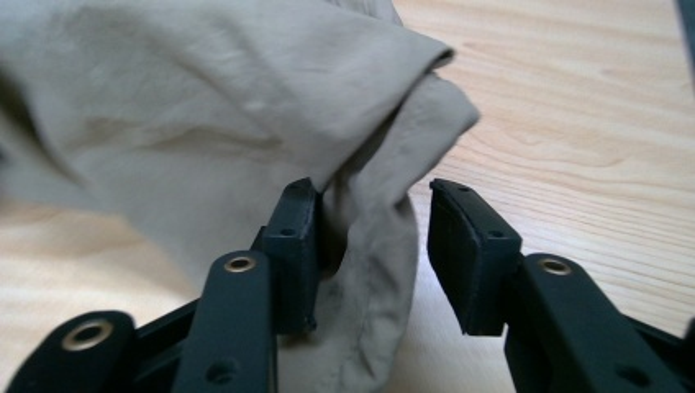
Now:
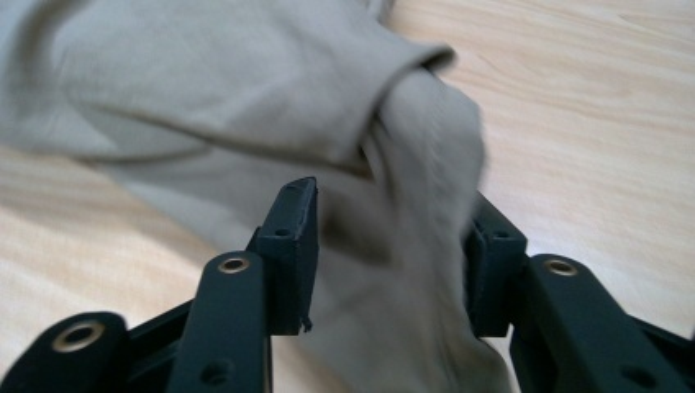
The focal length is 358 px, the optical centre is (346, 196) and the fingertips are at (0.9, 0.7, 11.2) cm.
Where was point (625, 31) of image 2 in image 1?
[607, 88]
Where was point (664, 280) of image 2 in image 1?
out of view
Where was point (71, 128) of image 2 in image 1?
out of view
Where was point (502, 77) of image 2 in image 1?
[483, 148]
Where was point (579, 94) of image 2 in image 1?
[566, 164]
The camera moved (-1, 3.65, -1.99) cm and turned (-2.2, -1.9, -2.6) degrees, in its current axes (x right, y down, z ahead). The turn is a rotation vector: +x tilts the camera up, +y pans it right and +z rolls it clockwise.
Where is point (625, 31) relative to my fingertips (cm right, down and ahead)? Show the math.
Same point in image 1: (607, 88)
Lens distortion: small
Corrected for the turn = (607, 88) rotated by (2.2, 1.9, 2.6) degrees = (634, 83)
Parallax in y = 83 - 31 = 52 px
Pixels from centre = 83 - 196 = -113 px
Depth = (focal length * move down - pixels from centre * move ahead) / parallax = (358 * 3.65 - (-113) * (-1.99)) / 52 = (1306.7 - 224.87) / 52 = 1081.83 / 52 = 20.8 cm
Right of the camera ~ 16.4 cm
Down from the camera ~ -9.7 cm
From the fingertips = (right, down, depth) - fingertips = (16.4, -9.7, 20.8) - (0.9, 0.7, 11.2) = (15.5, -10.4, 9.6) cm
Between the fingers? no
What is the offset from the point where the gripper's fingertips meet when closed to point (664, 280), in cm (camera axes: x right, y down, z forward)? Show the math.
Same point in image 1: out of view, so can't triangulate
Estimated depth ~ 13.7 cm
Right of the camera ~ 12.3 cm
Down from the camera ~ 3.3 cm
From the fingertips = (right, down, depth) - fingertips = (12.3, 3.3, 13.7) - (0.9, 0.7, 11.2) = (11.4, 2.6, 2.5) cm
Between the fingers? no
